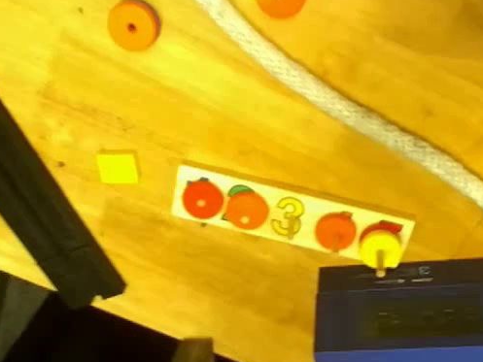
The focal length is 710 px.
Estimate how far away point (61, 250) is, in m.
0.684
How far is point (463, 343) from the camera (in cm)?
57.0
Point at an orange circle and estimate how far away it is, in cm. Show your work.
Pixel: (134, 25)
Edges: (108, 25), (159, 25)
Size in the image = 159 − 108 = 51 px
Actual size ≈ 4.1 cm
Distance = focal length × actual size ÷ size in the image = 710 × 4.1 ÷ 51 = 57.1 cm
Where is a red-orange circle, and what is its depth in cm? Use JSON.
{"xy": [246, 214], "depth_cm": 64.8}
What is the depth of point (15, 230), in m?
0.661
